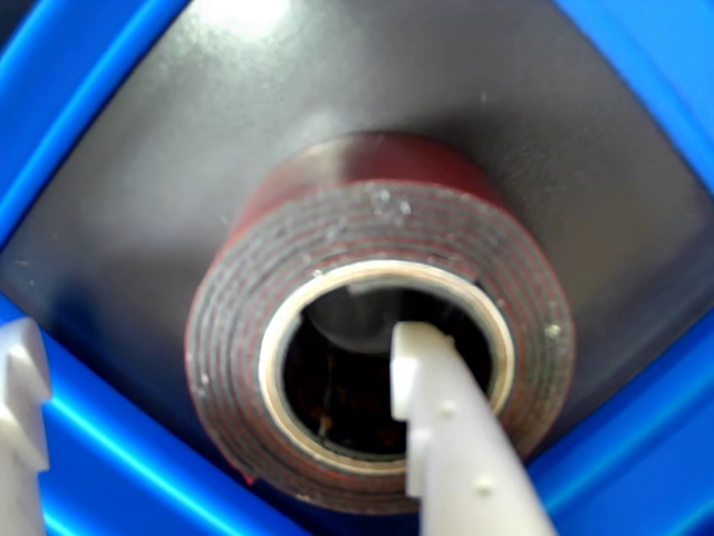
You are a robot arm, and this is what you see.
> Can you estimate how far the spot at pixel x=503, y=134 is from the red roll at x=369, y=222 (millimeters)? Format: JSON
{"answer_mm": 77}
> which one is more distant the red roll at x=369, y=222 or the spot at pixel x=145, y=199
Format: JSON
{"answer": "spot at pixel x=145, y=199"}
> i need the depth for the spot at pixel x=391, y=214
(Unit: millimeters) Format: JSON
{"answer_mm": 78}
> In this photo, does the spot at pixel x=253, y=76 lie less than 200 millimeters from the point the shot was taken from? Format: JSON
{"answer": true}
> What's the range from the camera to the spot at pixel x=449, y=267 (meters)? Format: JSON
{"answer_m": 0.081}
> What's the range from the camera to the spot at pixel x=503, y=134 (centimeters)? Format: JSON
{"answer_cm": 11.1}
